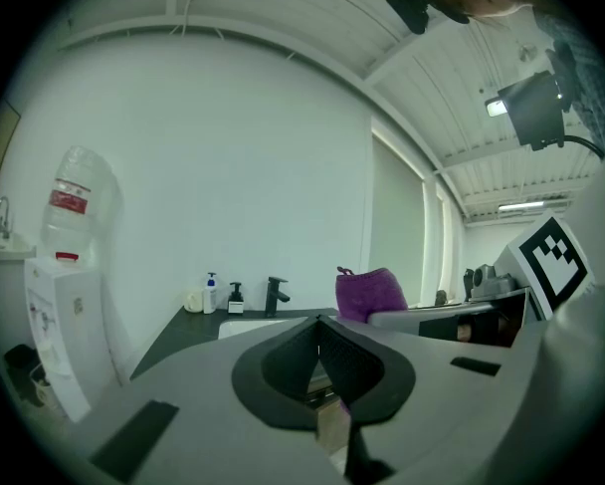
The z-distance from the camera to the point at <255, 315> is 65.9 cm.
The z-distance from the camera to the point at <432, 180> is 198.7 cm.
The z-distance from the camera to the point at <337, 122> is 100.6 cm.
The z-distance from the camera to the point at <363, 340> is 6.7 cm.
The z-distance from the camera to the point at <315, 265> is 87.3 cm.
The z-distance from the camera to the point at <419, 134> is 141.6 cm.
